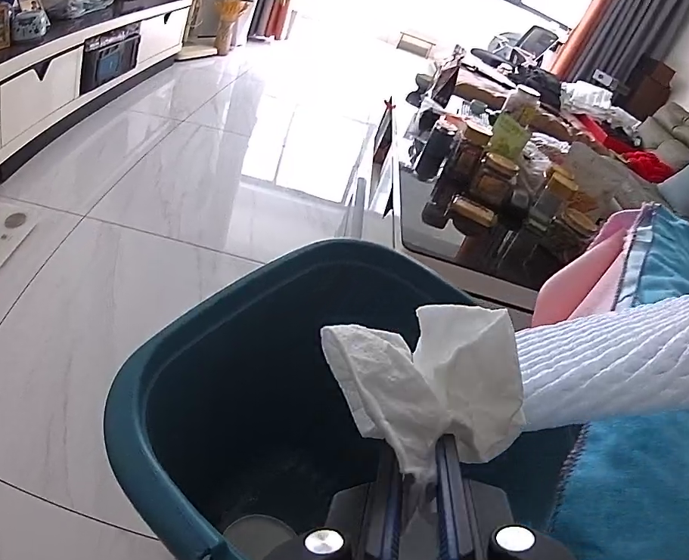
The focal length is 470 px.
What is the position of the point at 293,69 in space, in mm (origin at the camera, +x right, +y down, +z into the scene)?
(-359, -1346, 2755)

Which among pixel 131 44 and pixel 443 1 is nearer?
pixel 131 44

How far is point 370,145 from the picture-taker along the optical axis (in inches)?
83.60

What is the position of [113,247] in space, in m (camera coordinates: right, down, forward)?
(-0.618, -0.099, 1.134)

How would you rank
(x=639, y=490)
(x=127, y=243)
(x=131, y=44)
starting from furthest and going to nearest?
1. (x=131, y=44)
2. (x=127, y=243)
3. (x=639, y=490)

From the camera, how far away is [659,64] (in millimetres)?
2506

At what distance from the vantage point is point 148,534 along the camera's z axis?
63.1 cm

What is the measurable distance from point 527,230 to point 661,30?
306.9cm

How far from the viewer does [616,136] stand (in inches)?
88.44

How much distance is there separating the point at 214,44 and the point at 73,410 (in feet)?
8.54

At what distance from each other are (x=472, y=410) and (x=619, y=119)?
2911 millimetres

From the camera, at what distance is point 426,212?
38.73 inches

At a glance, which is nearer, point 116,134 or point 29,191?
point 29,191

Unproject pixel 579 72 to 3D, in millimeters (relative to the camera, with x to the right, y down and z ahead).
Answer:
(1664, -1607, 2897)

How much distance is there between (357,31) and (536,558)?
4.75 metres

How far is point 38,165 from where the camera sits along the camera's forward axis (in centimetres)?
131.2

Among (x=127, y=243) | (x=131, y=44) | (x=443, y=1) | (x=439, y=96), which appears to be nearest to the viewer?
(x=127, y=243)

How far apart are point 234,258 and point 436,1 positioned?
390.9 cm

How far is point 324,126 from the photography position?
7.039ft

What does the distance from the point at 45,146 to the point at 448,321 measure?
1.76 metres

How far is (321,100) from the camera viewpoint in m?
2.44

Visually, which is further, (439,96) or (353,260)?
(439,96)

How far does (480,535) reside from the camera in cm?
7.9
